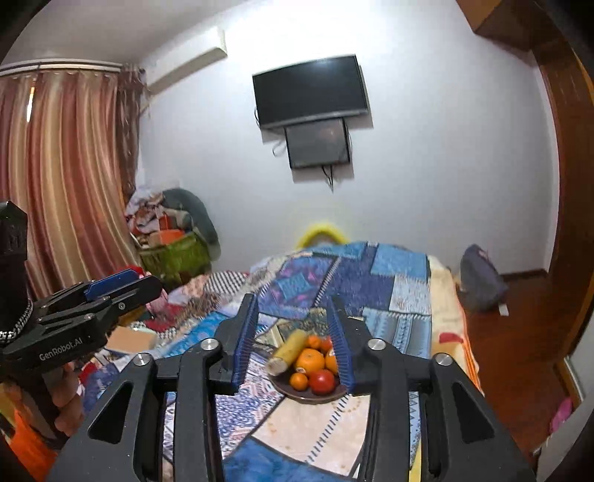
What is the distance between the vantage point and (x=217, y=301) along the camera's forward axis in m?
1.062

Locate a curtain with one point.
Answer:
(63, 185)

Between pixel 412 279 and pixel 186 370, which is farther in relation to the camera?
pixel 412 279

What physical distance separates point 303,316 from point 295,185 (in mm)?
1118

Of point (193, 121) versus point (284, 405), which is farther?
point (193, 121)

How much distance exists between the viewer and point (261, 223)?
5.645 feet

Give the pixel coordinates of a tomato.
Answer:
(322, 382)

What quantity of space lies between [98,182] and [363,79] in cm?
207.0

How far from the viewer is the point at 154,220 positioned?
5.303 feet

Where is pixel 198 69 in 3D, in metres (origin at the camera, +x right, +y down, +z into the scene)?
(-0.776, -1.495, 1.397)

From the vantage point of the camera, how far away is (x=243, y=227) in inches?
69.88

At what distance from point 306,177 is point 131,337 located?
1.370 metres

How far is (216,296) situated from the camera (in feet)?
3.562

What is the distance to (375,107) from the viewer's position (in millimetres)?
1212

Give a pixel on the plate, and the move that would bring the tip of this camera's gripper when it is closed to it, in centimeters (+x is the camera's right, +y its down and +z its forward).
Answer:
(304, 398), offset (2.4, 23.2, 21.0)

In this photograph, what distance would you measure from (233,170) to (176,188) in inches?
20.75

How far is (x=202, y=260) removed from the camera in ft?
5.908

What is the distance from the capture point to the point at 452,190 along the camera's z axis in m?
1.241

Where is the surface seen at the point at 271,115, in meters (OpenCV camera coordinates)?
(-0.128, -0.868, 1.348)
